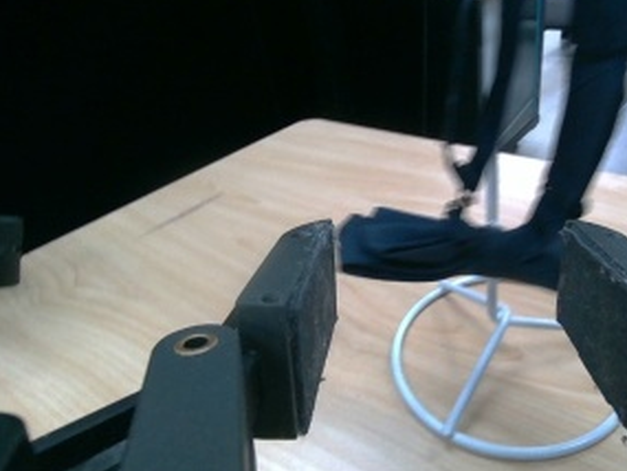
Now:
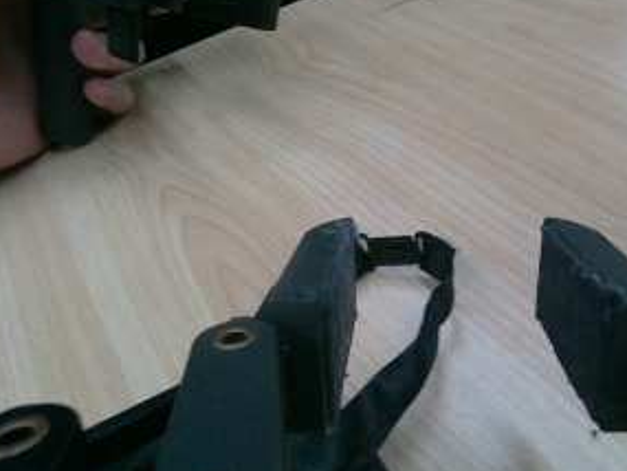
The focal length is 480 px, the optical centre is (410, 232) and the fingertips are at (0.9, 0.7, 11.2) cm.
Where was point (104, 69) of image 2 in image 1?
out of view
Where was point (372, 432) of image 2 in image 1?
out of view
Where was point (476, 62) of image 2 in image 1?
[204, 275]
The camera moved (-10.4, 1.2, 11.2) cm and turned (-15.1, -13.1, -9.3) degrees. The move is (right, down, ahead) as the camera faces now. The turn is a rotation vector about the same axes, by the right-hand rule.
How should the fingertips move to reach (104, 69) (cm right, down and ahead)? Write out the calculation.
In image 1: out of view, so can't triangulate
Depth ≈ 24.1 cm
Right of the camera ≈ -15.5 cm
Down from the camera ≈ -8.3 cm
From the fingertips = (right, down, depth) - fingertips = (-15.5, -8.3, 24.1) - (0.9, 0.7, 11.2) = (-16.4, -9.0, 12.9) cm
Between the fingers? no
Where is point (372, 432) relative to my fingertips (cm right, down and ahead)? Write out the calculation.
In image 1: out of view, so can't triangulate
Depth ≈ 12.6 cm
Right of the camera = (x - centre x) · depth / focal length = (372 - 410) · 12.6 / 480 = -1.0 cm
Down from the camera = (y - centre y) · depth / focal length = (432 - 232) · 12.6 / 480 = 5.2 cm
From the fingertips = (right, down, depth) - fingertips = (-1.0, 5.2, 12.6) - (0.9, 0.7, 11.2) = (-1.9, 4.5, 1.4) cm
Between the fingers? no
